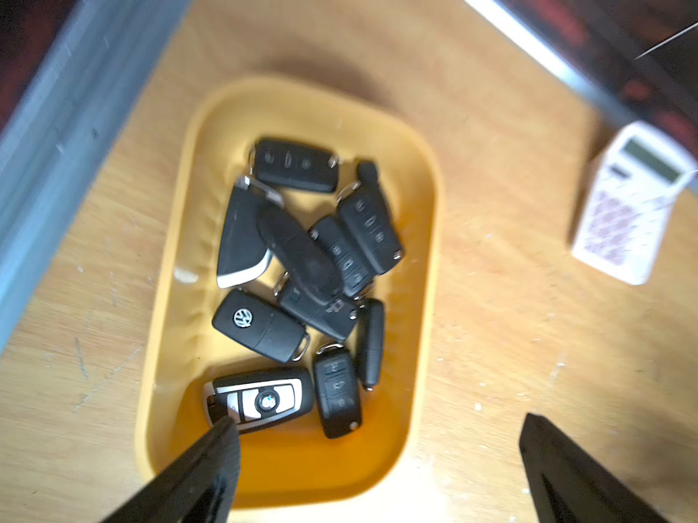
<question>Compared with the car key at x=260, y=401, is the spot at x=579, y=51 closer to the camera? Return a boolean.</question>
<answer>False</answer>
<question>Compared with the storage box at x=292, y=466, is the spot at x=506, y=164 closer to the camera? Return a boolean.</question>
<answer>False</answer>
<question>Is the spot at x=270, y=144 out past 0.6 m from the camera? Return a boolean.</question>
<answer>False</answer>
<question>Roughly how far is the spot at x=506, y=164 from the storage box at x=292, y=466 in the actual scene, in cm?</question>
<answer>34.7</answer>
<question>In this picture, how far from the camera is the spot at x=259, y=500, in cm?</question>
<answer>19.2</answer>
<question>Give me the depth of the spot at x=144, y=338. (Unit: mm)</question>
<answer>234</answer>
